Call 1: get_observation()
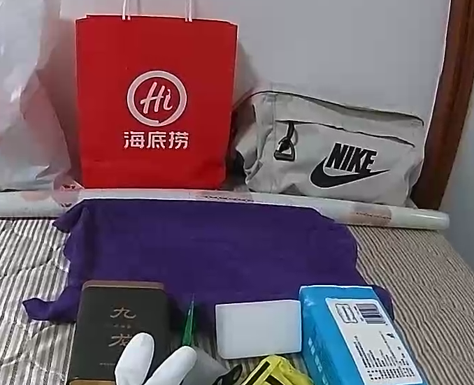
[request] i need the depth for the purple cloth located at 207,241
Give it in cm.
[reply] 56.4 centimeters
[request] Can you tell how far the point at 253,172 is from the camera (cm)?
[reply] 71.6 centimeters
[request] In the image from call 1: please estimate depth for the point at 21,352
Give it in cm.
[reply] 35.0 centimeters
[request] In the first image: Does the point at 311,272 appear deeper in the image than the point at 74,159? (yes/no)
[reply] No
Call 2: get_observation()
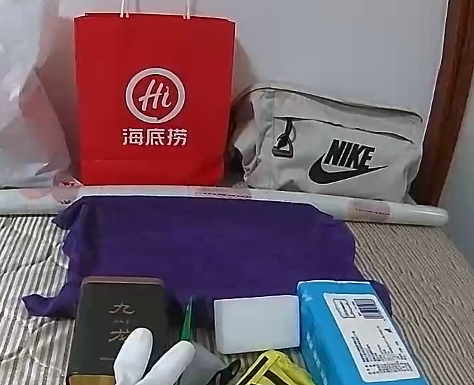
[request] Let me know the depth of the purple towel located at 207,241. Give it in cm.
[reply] 55.9 centimeters
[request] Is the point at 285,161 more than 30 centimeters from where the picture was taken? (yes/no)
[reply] Yes
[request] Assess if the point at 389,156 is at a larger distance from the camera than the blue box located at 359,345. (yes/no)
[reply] Yes
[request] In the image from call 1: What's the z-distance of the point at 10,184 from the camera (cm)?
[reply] 54.4 centimeters
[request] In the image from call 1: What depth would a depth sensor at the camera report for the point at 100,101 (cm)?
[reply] 59.0 centimeters
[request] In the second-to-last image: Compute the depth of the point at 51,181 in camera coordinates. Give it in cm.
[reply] 58.3 centimeters
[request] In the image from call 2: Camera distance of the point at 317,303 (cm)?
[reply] 39.8 centimeters
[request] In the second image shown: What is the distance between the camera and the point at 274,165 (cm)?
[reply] 67.8 centimeters
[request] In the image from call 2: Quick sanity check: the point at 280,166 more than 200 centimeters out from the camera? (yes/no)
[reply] No
